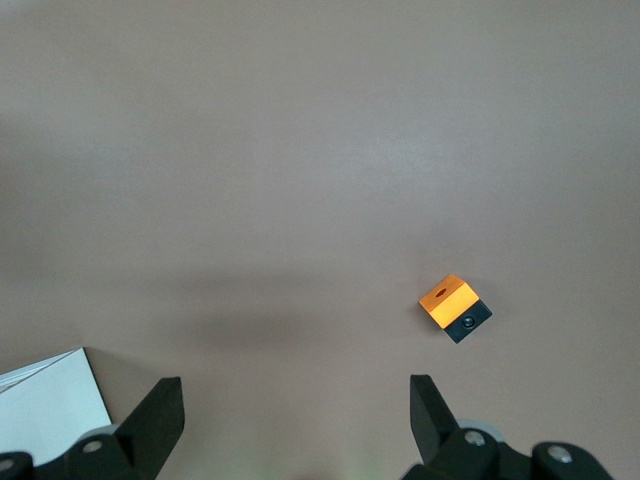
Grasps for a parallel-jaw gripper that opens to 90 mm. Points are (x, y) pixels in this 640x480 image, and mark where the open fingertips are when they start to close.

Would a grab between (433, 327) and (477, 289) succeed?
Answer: Yes

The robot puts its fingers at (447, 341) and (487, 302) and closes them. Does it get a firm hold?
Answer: Yes

